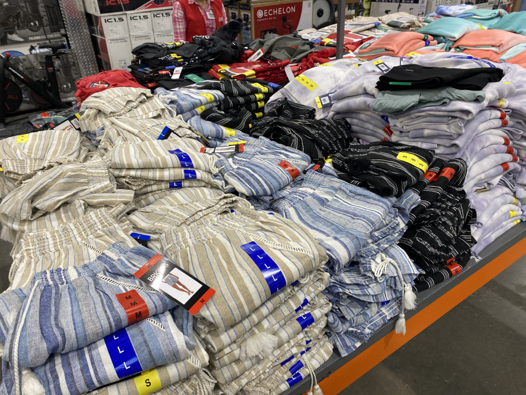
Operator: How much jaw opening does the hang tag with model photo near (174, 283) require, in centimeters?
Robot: About 5.2 centimeters, judging by the image.
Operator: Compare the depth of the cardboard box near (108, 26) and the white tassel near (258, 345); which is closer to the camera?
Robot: The white tassel is the nearer one.
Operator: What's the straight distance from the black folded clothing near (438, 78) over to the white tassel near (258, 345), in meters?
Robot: ~0.816 meters
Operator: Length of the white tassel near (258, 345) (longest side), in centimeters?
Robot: 7.6 centimeters, roughly.
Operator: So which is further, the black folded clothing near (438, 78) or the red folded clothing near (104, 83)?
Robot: That's the red folded clothing.
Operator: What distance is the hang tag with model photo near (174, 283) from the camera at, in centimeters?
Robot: It's roughly 79.1 centimeters from the lens.
